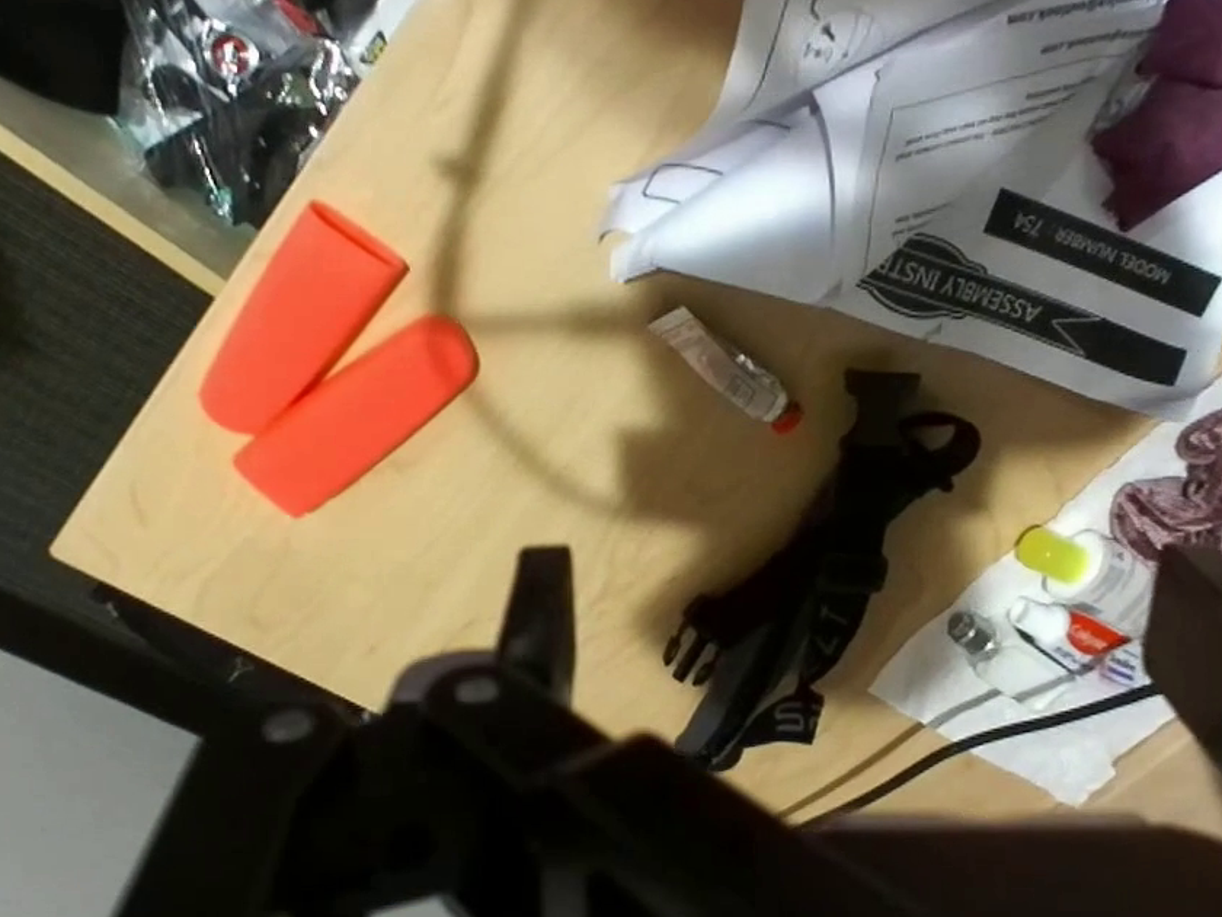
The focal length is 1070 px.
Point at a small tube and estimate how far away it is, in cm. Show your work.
Location: (729, 371)
Edges: (657, 317), (798, 423)
Apparent span = √((798 − 657)² + (423 − 317)²) = 176 px
Physical span ≈ 8.4 cm
Depth = focal length × physical span / apparent span = 1070 × 8.4 / 176 = 51.1 cm
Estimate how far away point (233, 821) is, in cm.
9.3
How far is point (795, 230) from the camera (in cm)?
41.6
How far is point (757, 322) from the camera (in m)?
0.48
